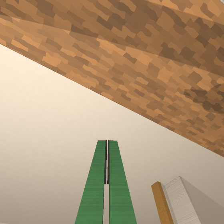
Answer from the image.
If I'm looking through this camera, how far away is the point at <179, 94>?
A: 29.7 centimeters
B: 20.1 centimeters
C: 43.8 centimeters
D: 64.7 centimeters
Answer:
A: 29.7 centimeters
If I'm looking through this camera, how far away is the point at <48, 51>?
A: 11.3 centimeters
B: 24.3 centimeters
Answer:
B: 24.3 centimeters
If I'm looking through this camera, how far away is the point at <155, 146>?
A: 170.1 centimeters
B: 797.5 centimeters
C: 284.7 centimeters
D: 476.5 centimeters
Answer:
A: 170.1 centimeters
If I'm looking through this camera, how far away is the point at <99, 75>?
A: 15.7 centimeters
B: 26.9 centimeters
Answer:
B: 26.9 centimeters
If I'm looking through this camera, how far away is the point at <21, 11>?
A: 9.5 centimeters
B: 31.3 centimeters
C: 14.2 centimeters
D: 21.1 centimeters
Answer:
D: 21.1 centimeters
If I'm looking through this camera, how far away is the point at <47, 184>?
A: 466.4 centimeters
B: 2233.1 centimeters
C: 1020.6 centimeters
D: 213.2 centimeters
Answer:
D: 213.2 centimeters
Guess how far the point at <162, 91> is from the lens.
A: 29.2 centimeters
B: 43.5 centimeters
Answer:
A: 29.2 centimeters
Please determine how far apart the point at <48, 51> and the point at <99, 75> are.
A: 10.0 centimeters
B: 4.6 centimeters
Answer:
A: 10.0 centimeters
